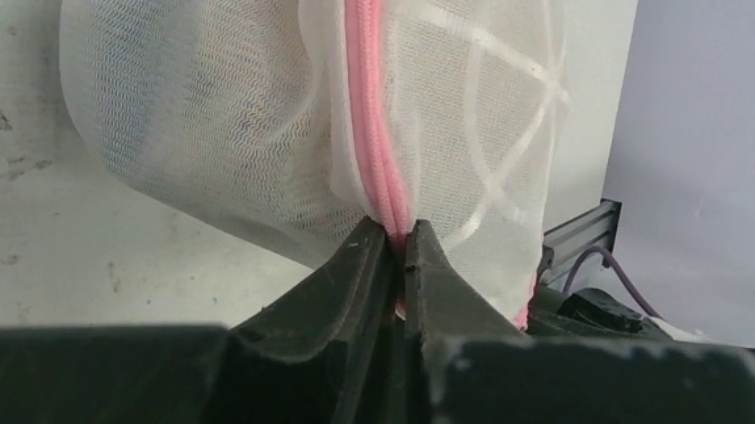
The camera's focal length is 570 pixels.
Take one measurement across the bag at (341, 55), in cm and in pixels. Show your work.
True span ~ 15.6 cm
Endpoints: (62, 20), (561, 83)
Apparent span = sqrt((561 - 62)**2 + (83 - 20)**2) = 503 px
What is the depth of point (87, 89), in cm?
16.2
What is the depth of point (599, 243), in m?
0.73
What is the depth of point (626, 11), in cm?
62.7
